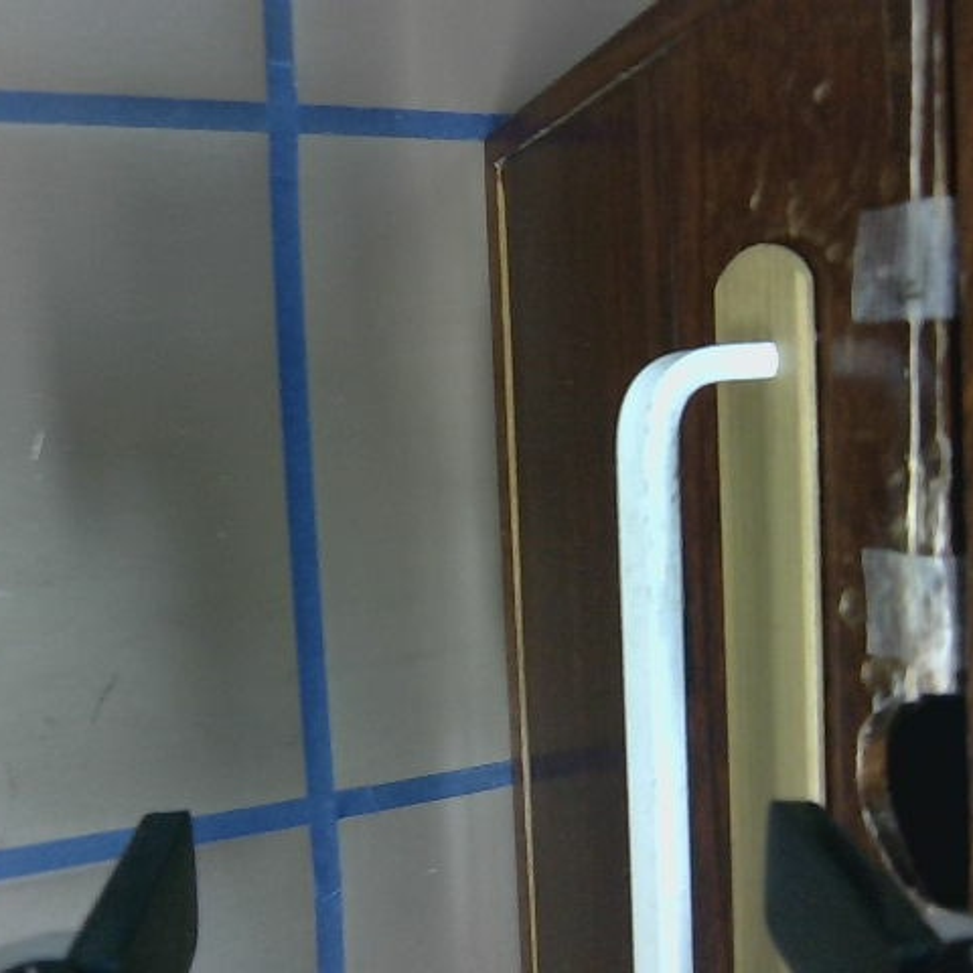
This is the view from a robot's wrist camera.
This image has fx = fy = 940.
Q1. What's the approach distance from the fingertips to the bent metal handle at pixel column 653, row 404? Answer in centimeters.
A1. 3.7 cm

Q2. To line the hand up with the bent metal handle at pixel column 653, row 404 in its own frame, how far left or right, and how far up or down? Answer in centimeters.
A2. right by 3.8 cm; up by 7.1 cm

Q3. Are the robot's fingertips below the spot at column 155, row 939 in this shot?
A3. no

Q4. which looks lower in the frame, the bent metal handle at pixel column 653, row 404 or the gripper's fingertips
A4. the gripper's fingertips

